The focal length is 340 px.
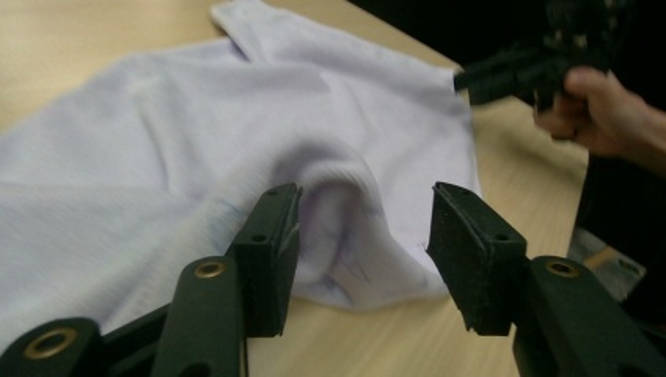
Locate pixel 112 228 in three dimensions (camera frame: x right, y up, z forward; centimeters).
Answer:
(-12.1, -2.2, 18.6)

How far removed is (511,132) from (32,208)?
50.0 cm

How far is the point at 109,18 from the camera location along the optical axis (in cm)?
35.3

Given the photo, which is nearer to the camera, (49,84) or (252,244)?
(252,244)

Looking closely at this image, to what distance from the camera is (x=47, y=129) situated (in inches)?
8.71

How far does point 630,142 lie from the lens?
327 millimetres

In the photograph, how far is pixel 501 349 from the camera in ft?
0.712

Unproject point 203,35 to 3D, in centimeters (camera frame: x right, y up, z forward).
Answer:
(-15.0, 17.7, 39.1)

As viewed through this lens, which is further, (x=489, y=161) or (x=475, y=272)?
(x=489, y=161)

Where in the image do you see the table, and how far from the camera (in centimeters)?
(377,336), 19.9 centimeters

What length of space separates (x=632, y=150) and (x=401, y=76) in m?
0.251

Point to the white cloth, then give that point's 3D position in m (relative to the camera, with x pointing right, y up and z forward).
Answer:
(236,142), at (-0.078, 0.037, 0.273)

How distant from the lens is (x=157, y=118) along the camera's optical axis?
25.6 centimetres

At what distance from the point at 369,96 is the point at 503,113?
0.237m

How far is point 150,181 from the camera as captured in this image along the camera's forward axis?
22.0cm

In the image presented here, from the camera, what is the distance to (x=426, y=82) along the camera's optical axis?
1.418 ft

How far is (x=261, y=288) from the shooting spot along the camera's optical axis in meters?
0.073

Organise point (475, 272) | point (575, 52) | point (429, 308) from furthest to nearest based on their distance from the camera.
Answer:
point (575, 52), point (429, 308), point (475, 272)

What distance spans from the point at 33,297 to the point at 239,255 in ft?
0.470
